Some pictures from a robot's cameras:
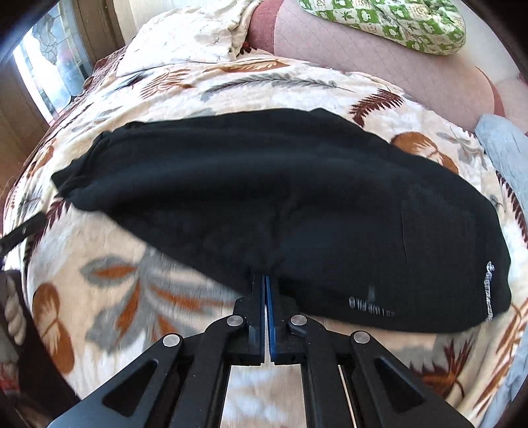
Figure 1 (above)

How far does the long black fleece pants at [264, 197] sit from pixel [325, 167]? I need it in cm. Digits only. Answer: 5.4
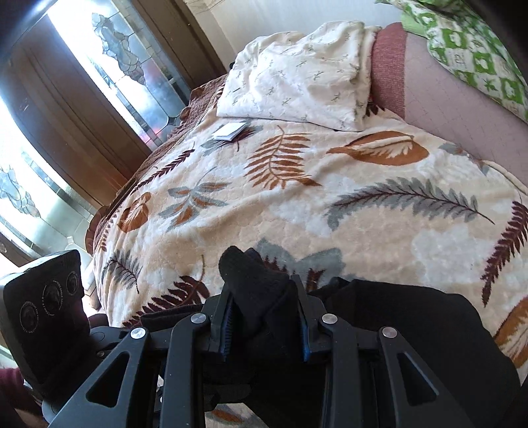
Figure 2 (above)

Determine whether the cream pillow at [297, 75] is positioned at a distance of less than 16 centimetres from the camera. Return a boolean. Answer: False
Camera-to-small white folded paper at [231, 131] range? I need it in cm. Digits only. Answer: 42.1
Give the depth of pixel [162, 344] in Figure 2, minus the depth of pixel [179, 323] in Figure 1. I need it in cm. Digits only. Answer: -5.8
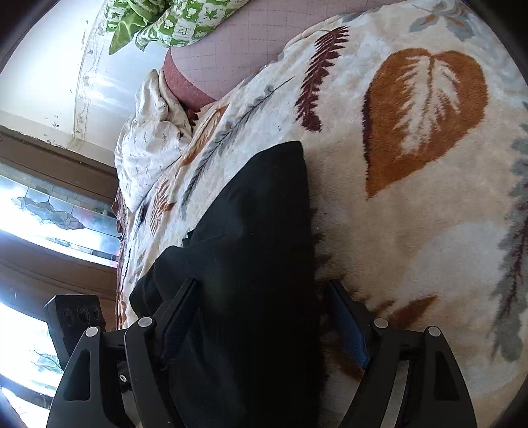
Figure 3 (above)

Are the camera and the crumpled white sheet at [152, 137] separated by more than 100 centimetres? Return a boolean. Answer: False
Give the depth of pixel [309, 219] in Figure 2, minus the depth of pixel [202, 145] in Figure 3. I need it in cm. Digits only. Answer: -9.3
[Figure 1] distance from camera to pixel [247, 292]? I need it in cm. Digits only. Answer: 13.0
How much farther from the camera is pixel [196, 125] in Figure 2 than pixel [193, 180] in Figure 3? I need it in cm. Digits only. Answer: 24.7
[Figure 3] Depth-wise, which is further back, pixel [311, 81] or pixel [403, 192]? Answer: pixel [311, 81]
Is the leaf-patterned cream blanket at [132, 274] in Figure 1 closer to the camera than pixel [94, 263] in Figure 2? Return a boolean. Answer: True
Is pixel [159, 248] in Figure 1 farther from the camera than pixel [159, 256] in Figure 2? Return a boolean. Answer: False
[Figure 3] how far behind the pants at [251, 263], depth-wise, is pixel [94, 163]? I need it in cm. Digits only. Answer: 79.5
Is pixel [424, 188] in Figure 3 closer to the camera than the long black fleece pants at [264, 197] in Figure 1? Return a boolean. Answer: True
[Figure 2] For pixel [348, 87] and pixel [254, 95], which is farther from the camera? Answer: pixel [254, 95]
